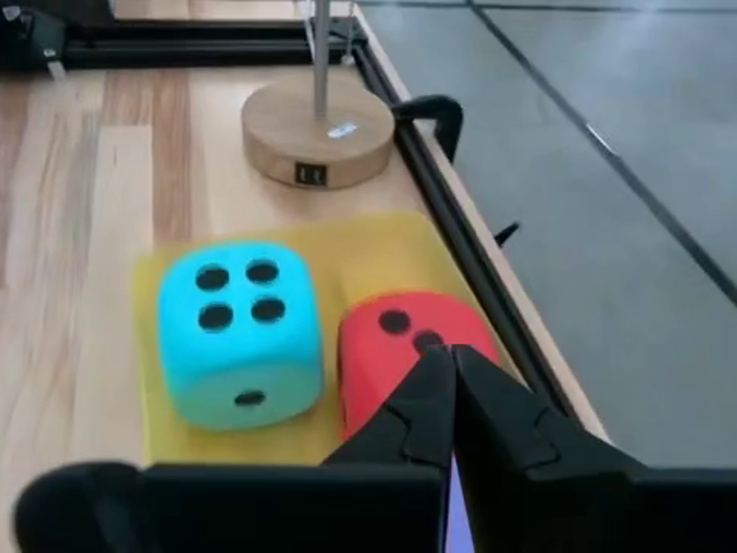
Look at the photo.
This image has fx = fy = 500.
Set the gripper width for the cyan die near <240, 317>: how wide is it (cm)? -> approx. 7.8 cm
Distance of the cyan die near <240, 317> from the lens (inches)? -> approx. 9.8 in
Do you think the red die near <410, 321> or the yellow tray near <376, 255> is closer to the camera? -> the red die
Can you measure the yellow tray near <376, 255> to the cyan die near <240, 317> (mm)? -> approx. 167 mm
